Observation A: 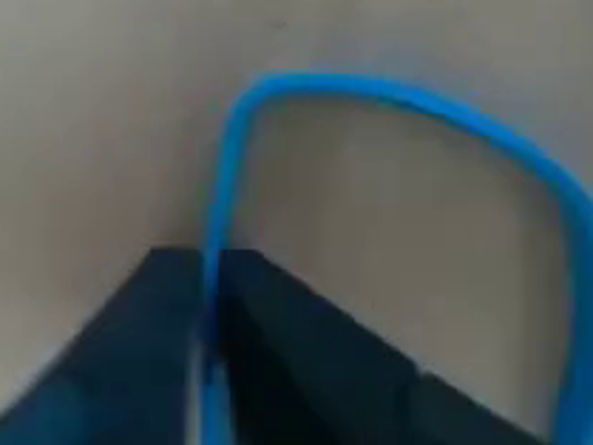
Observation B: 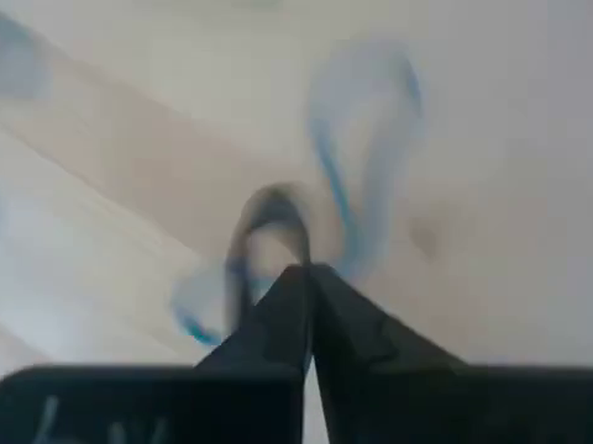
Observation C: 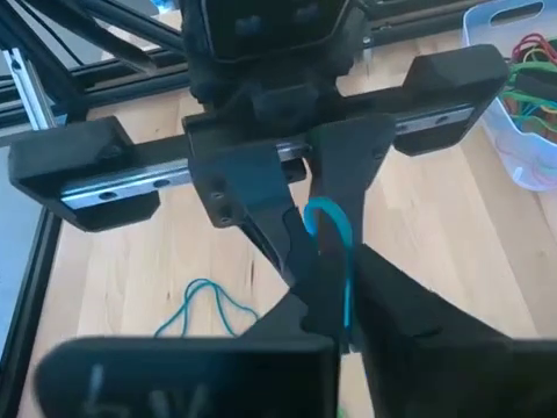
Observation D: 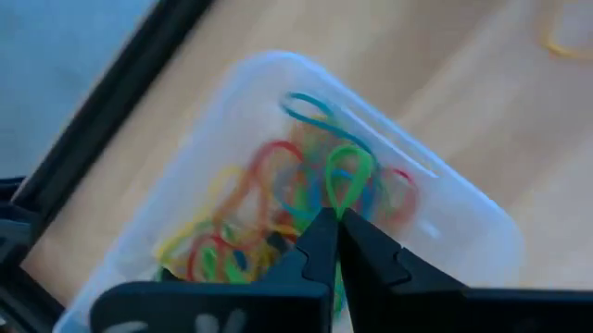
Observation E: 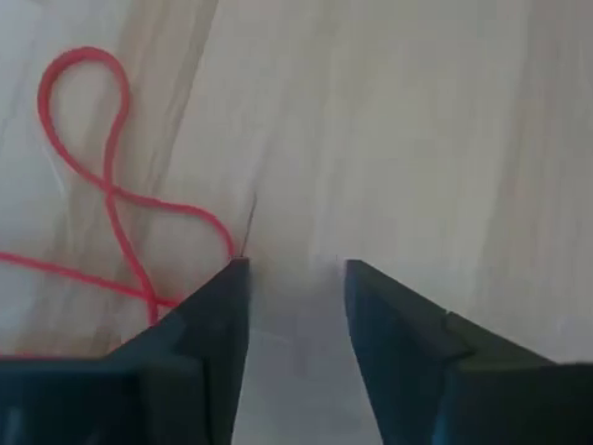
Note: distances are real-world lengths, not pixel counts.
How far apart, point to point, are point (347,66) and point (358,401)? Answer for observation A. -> 4.1 cm.
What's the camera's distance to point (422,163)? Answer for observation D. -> 19.8 cm.
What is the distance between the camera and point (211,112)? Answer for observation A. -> 10.1 cm.
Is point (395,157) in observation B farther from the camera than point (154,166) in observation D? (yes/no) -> No.
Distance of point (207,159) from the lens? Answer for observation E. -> 11.3 cm.
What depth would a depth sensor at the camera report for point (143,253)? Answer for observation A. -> 10.5 cm.
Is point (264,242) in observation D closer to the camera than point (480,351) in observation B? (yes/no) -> No.
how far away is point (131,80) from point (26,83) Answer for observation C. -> 12.2 cm.
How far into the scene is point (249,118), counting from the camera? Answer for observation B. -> 14.8 cm.
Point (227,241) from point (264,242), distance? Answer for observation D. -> 2.7 cm.
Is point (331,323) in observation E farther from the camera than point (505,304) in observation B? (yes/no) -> No.
